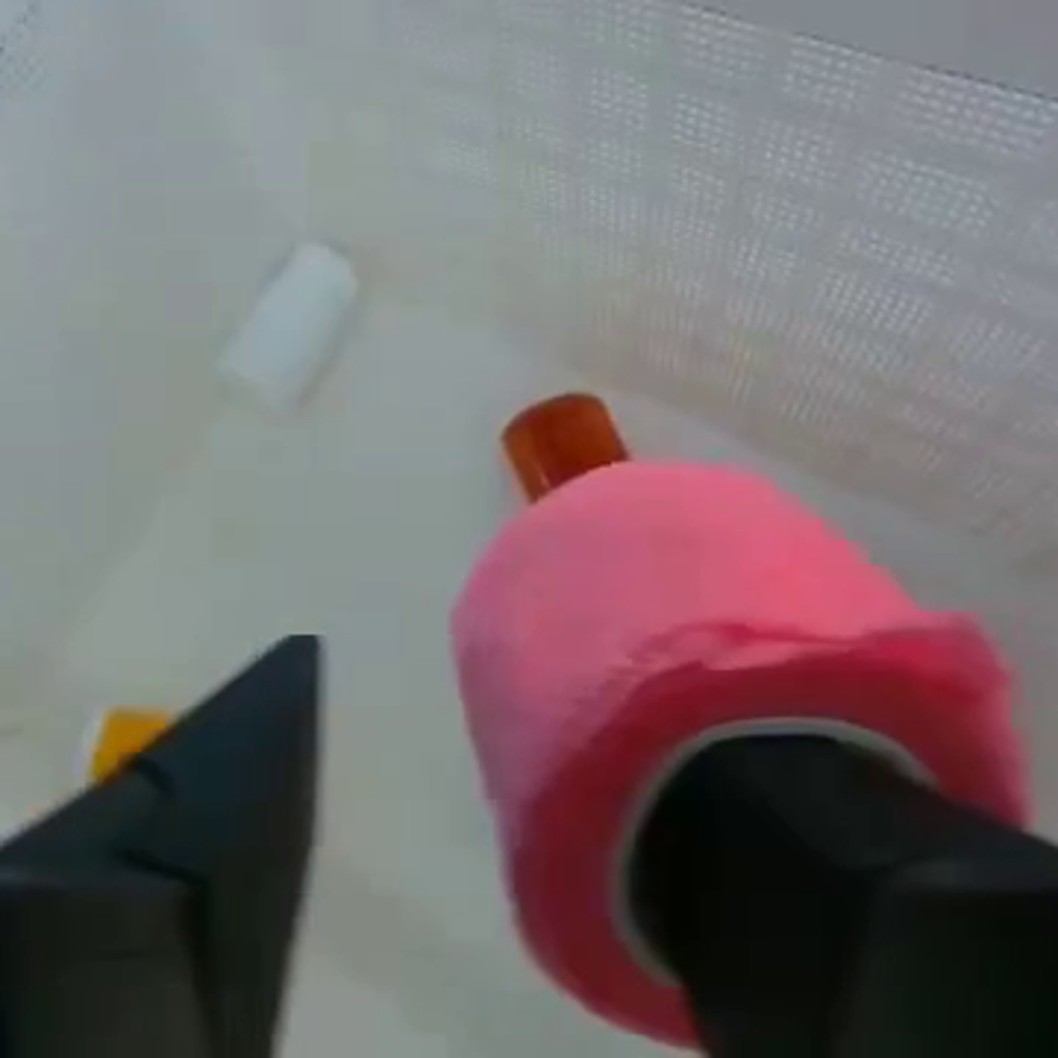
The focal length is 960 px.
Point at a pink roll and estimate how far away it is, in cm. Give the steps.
Location: (724, 706)
Opposite edges: (502, 846), (894, 586)
Apparent size = sqrt((894 - 502)^2 + (846 - 586)^2) = 470 px
Real size: about 4.4 cm
Distance = focal length * real size / apparent size = 960 * 4.4 / 470 = 9.0 cm
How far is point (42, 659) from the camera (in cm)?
40.0
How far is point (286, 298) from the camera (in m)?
0.429
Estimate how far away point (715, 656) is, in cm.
8.1
